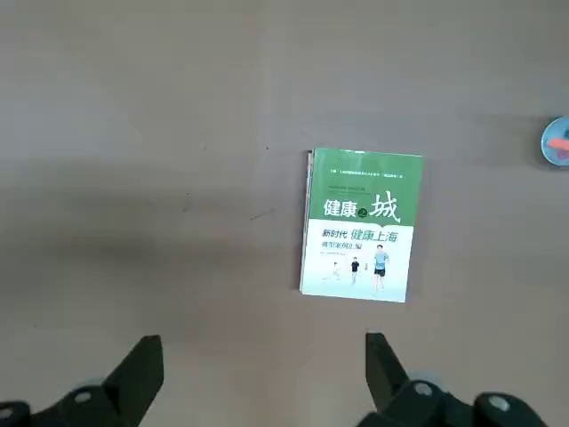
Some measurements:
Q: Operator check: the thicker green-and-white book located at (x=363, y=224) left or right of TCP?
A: right
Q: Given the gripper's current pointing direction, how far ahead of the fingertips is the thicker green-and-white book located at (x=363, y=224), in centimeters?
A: 40.1
